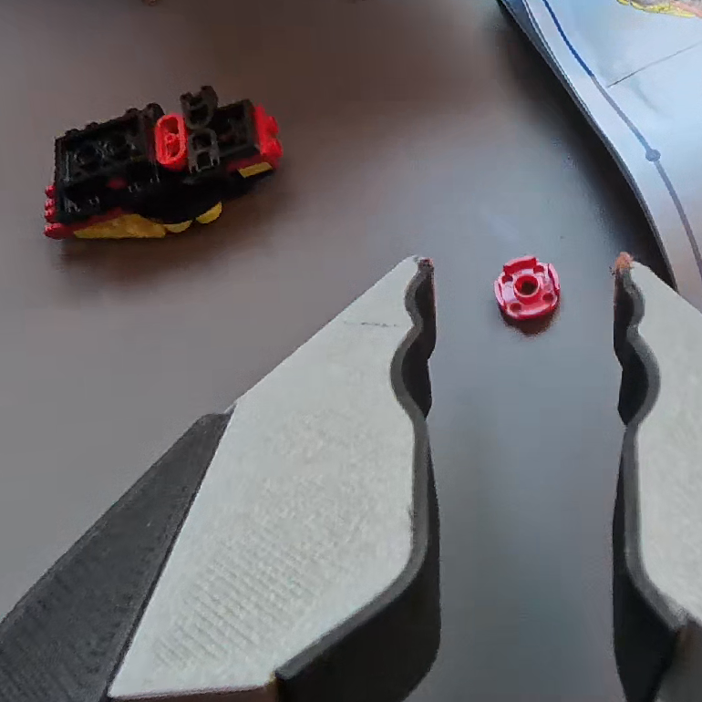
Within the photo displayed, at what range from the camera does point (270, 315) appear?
195 millimetres

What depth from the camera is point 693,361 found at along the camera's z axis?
0.10 m

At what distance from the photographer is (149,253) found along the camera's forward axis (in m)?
0.21

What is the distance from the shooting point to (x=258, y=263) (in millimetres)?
202

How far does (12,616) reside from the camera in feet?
0.26

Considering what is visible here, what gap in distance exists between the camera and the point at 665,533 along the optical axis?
72 millimetres

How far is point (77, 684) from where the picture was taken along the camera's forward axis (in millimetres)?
71

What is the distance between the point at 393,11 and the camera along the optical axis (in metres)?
0.22
